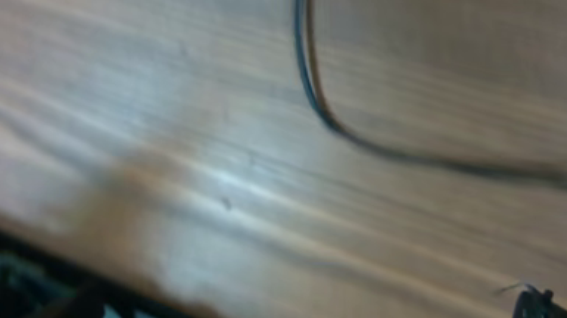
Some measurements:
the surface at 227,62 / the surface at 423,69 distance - 105mm.
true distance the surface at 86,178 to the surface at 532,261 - 290mm.
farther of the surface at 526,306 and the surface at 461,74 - The surface at 461,74.
